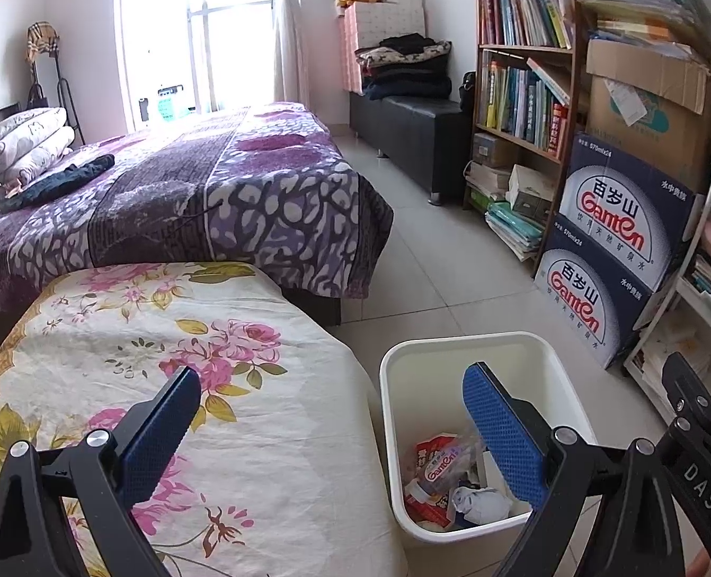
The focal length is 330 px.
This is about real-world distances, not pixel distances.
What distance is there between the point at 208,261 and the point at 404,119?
1.14 meters

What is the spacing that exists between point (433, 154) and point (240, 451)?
1.15m

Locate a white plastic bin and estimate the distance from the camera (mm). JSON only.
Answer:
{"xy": [445, 346], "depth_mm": 363}

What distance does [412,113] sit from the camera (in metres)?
1.19

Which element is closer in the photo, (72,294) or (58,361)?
(58,361)

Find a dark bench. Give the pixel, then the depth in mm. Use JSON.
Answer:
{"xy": [408, 129], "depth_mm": 1283}

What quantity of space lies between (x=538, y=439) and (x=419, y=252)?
96.2 centimetres

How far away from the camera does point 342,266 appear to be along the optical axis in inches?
22.09

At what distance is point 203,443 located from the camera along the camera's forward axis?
25.8 centimetres

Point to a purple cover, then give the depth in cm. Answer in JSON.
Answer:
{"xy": [169, 193], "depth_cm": 51.5}

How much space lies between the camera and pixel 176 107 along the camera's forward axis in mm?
2032

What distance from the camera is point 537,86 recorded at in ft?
2.35

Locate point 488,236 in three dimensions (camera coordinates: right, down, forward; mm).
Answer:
(477, -180, 1088)

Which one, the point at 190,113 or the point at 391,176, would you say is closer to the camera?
the point at 391,176

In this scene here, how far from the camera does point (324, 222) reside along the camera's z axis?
533 mm

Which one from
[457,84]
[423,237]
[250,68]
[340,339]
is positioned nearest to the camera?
[340,339]

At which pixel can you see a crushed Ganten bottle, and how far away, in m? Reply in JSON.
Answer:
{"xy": [440, 468], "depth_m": 0.382}

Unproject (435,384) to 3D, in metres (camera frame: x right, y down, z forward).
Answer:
(0.102, 0.120, 0.390)

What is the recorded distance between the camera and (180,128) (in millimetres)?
1175

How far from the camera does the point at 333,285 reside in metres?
0.55

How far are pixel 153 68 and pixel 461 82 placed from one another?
7.399ft
